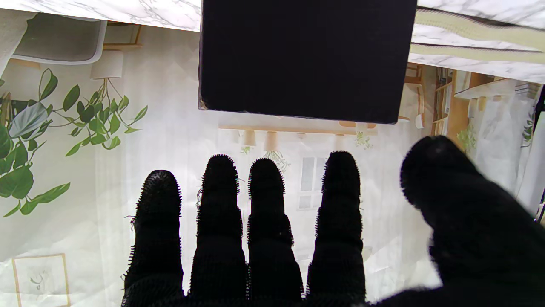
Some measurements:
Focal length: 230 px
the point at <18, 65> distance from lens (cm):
45.8
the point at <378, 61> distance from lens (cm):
16.2
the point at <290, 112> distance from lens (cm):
15.0
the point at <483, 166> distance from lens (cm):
103.8
